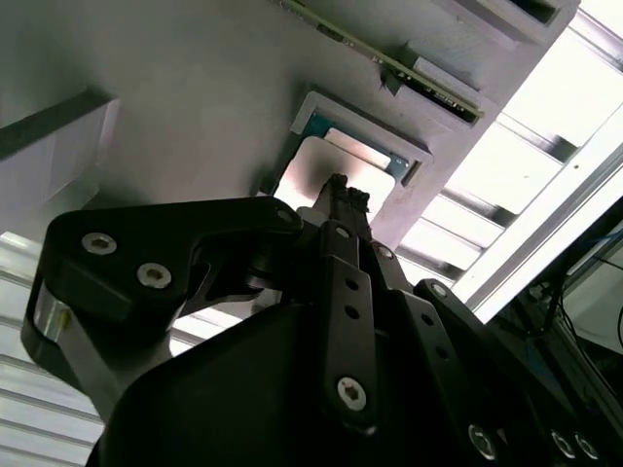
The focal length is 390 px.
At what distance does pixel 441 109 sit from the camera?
13.5cm

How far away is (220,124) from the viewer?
162 millimetres

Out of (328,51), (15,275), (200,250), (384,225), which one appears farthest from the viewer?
(15,275)

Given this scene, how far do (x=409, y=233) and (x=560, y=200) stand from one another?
7.4 centimetres

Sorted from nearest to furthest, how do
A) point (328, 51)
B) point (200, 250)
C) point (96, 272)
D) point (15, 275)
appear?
point (96, 272) < point (200, 250) < point (328, 51) < point (15, 275)

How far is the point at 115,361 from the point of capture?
0.066 m

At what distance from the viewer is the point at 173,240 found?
0.277 feet

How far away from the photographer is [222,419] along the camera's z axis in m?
0.058

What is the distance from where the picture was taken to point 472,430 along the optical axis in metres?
0.067

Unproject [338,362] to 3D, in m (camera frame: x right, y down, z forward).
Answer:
(0.005, 0.023, 0.068)

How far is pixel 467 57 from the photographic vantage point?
0.480 ft

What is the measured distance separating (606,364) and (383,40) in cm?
176.3

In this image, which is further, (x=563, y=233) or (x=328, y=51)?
(x=563, y=233)

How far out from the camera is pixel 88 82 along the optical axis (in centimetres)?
15.4

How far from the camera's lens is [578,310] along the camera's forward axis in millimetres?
1166

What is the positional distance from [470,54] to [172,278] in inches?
5.37

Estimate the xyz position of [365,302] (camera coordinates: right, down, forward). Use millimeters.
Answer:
(13, 16, 89)

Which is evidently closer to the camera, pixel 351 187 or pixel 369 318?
pixel 369 318

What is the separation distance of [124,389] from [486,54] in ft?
0.520

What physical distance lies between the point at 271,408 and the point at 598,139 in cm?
18.6

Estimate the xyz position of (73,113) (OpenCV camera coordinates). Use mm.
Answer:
(-85, -43, 137)

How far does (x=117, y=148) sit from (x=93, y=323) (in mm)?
121

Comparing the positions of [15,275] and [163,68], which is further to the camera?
[15,275]
